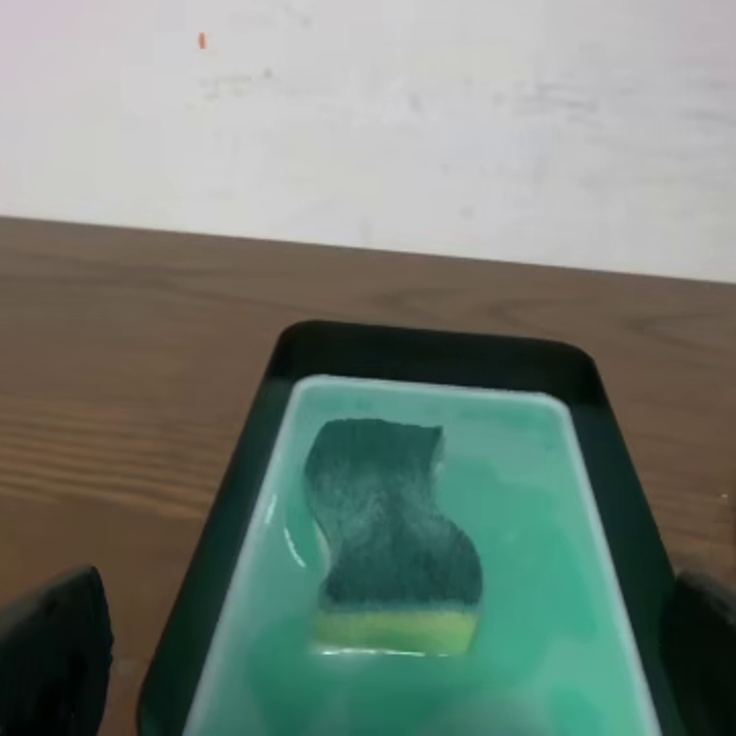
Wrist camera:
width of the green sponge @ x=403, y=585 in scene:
6.5 centimeters
